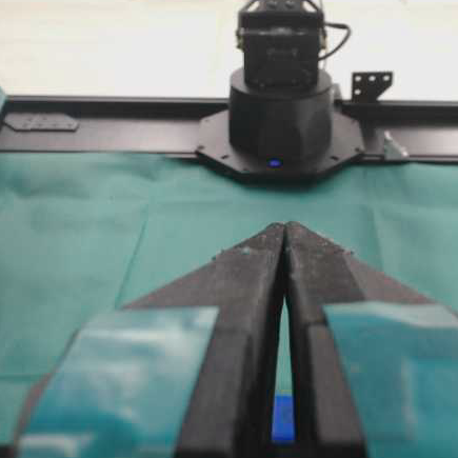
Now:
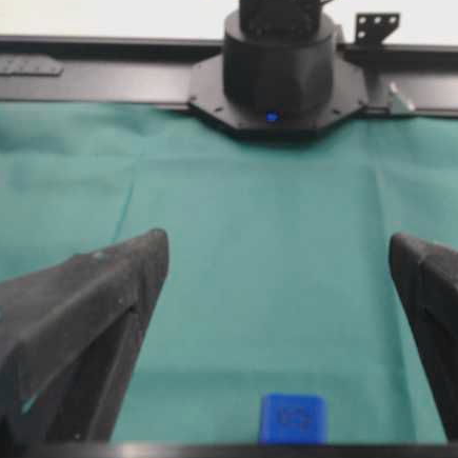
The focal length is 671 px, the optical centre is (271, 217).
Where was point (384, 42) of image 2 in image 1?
[379, 98]
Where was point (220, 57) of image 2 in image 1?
[226, 111]
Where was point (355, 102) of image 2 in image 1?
[352, 150]
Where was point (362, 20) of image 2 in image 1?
[358, 78]
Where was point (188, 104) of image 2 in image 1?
[197, 153]
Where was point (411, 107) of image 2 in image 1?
[404, 154]
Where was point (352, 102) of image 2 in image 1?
[349, 150]
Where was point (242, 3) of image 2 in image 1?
[246, 60]
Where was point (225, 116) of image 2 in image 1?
[231, 162]
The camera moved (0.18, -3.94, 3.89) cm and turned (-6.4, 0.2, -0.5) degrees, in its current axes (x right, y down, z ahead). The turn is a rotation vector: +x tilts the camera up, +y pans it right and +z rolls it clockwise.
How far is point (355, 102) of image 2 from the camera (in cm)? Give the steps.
In image 1: (352, 150)
Lens distortion: small
Without the rotation = (352, 150) rotated by (6.4, -0.2, 0.5) degrees = (352, 74)
Parallax in y = 74 − 102 = -28 px
Pixels from centre = 74 − 217 = -143 px
Depth = (focal length × move down − pixels from centre × move ahead) ÷ parallax = (671 × (-3.94) − (-143) × 3.89) ÷ (-28) = (-2643.74 − (-556.27)) ÷ (-28) = -2087.47 ÷ (-28) = 74.6 cm
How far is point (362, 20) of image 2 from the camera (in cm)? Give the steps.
In image 1: (358, 78)
Lens distortion: small
Without the rotation = (358, 78) rotated by (6.4, -0.2, 0.5) degrees = (360, -1)
Parallax in y = -1 − 20 = -21 px
Pixels from centre = -1 − 217 = -218 px
Depth = (focal length × move down − pixels from centre × move ahead) ÷ parallax = (671 × (-3.94) − (-218) × 3.89) ÷ (-21) = (-2643.74 − (-848.02)) ÷ (-21) = -1795.72 ÷ (-21) = 85.5 cm
